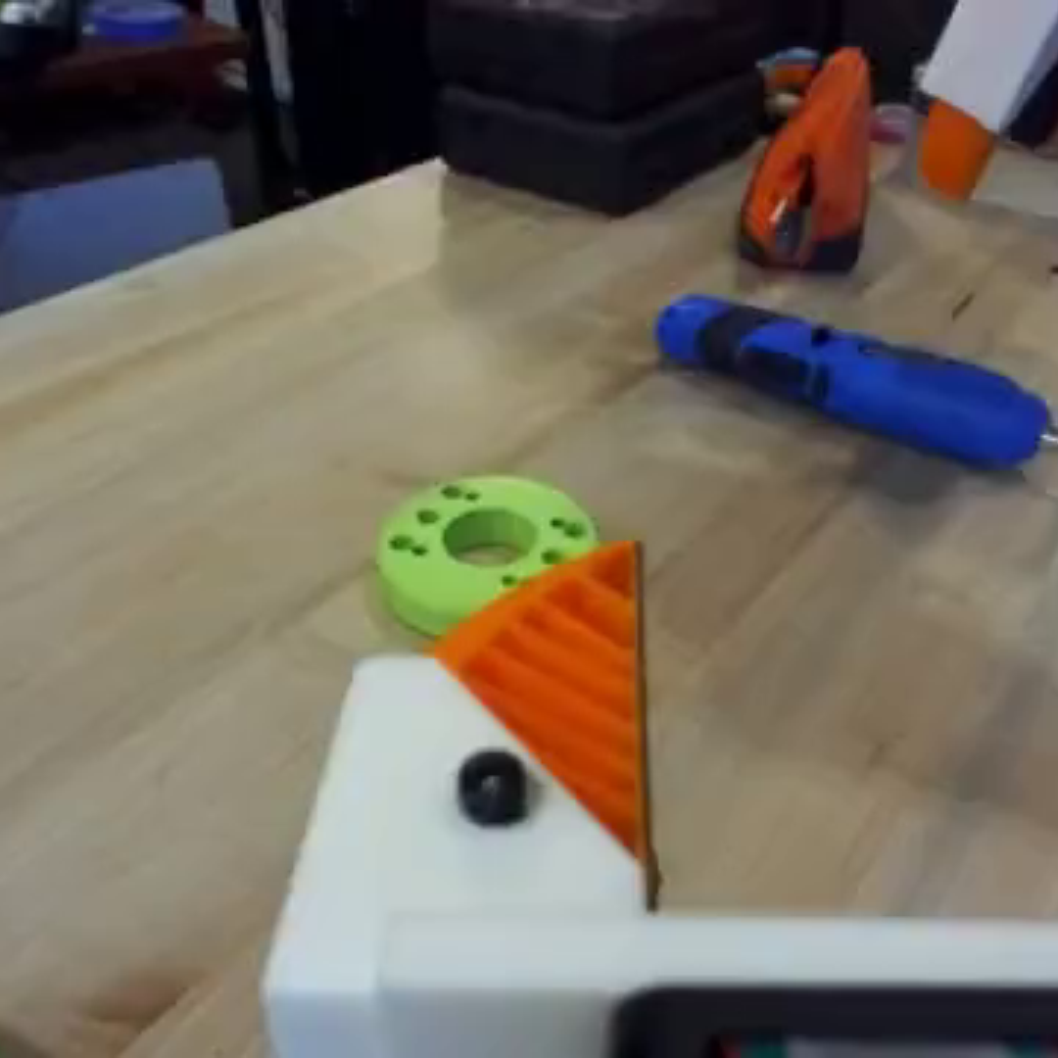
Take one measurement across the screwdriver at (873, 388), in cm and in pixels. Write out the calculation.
Real span ≈ 4.1 cm
Opposite edges: (863, 426), (887, 344)
Span in pixels = √((887 - 863)² + (426 - 344)²) = 85 px
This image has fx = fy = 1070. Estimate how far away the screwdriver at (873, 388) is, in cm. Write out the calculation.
Distance = focal length · real span / span in pixels = 1070 · 4.1 / 85 = 51.6 cm
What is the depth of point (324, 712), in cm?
37.6
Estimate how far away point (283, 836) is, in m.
0.34
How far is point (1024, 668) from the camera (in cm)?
41.3
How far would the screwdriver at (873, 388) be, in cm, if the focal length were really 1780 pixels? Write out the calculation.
Distance = focal length · real span / span in pixels = 1780 · 4.1 / 85 = 85.9 cm
